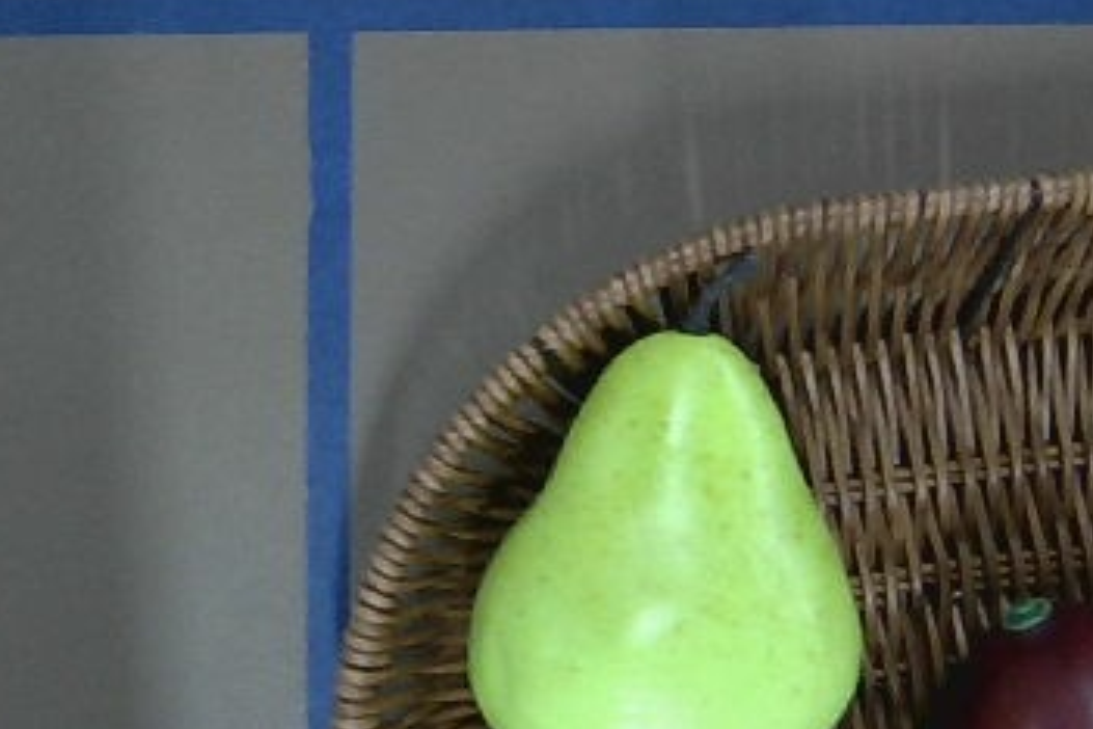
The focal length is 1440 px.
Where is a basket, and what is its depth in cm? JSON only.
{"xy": [991, 356], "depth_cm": 31.5}
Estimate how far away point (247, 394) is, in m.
0.328
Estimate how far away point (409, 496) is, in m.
0.292
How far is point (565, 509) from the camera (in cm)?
27.9
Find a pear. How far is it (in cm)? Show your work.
Position in the image: (667, 643)
Edge pixels: (468, 659), (814, 501)
Size in pixels = √((814 - 468)² + (659 - 501)²) = 380 px
Actual size ≈ 7.4 cm
Distance = focal length × actual size / size in pixels = 1440 × 7.4 / 380 = 28.0 cm
